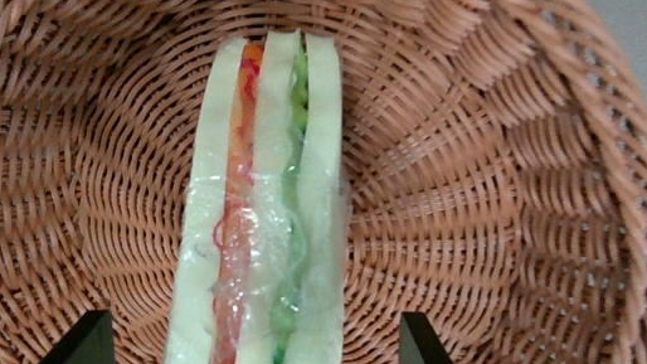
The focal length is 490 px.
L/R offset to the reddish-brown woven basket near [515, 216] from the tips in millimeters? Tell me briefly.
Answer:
It comes to 105 mm to the right.
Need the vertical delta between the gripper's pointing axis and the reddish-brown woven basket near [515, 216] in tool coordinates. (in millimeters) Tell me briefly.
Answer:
22 mm up relative to the gripper axis.
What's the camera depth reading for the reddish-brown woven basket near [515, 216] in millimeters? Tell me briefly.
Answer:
206 mm.
